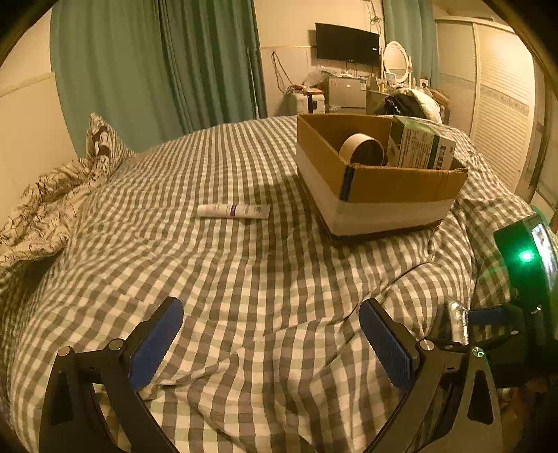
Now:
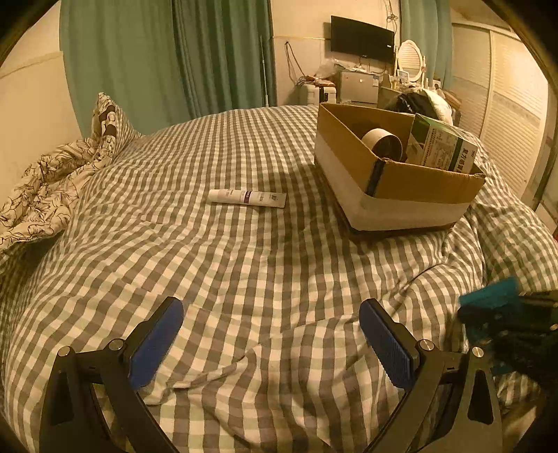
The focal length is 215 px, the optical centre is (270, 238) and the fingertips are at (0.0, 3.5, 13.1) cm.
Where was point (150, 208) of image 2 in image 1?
[143, 225]
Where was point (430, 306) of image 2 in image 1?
[411, 307]
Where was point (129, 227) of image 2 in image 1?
[124, 243]
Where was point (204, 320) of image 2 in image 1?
[192, 326]
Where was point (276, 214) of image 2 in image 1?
[261, 225]
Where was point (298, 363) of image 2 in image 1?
[278, 363]
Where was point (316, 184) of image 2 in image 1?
[300, 194]
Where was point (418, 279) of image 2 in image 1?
[400, 280]
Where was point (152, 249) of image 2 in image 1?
[144, 263]
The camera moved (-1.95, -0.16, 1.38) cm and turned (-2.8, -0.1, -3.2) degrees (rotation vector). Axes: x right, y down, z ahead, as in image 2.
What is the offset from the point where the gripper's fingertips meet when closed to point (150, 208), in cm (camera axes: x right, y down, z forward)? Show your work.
Match in image 1: (143, 225)
Lens distortion: too large to triangulate
Estimated depth ≈ 29.5 cm
Right of the camera ≈ -18.6 cm
Down from the camera ≈ -4.7 cm
From the fingertips = (right, down, depth) − fingertips = (-18.6, -4.7, 29.5) − (0.0, 3.5, 13.1) = (-18.6, -8.2, 16.4) cm
Would closing now pinch that exact spot? no
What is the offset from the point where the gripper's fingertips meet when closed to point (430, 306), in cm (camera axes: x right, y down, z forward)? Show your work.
Match in image 1: (411, 307)
Lens distortion: too large to triangulate
Estimated depth ≈ 15.0 cm
Right of the camera ≈ 14.7 cm
Down from the camera ≈ 6.3 cm
From the fingertips = (right, down, depth) − fingertips = (14.7, 6.3, 15.0) − (0.0, 3.5, 13.1) = (14.7, 2.8, 1.9) cm
Would closing now pinch that exact spot? no
